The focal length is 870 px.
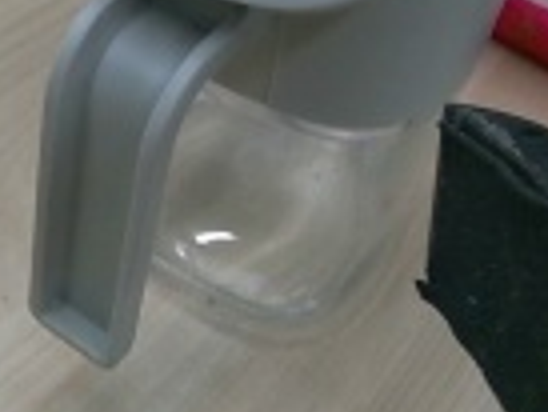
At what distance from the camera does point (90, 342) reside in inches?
6.47

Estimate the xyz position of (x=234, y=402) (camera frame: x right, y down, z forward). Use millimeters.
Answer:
(-9, 41, 190)

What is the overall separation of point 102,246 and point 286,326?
0.068 meters

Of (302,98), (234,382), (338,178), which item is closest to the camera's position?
(302,98)

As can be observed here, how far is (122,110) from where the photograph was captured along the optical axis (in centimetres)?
12.9

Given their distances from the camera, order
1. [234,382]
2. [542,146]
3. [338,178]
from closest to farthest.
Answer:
[542,146] → [234,382] → [338,178]

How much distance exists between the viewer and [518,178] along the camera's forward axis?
0.090 metres

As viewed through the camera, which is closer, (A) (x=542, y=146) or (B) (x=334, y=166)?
(A) (x=542, y=146)

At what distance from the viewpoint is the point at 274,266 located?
21.6cm

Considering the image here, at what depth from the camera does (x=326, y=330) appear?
20.7 centimetres

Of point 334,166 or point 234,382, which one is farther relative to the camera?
point 334,166

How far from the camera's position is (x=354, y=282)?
0.217 m

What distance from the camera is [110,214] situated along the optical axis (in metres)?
0.142

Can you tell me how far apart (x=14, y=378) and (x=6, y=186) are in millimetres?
55

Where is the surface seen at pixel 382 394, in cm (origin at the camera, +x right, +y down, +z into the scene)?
(2.2, 4.0, 19.9)

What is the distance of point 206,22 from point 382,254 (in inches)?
4.24

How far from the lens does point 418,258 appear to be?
22.7 cm

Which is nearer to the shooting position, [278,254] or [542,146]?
[542,146]

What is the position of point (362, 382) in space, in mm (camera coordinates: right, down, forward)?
(18, 38, 200)

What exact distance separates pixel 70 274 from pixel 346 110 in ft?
0.192

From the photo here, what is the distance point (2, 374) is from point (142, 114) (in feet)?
0.274

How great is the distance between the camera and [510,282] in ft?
0.297

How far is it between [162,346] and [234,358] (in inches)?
0.63
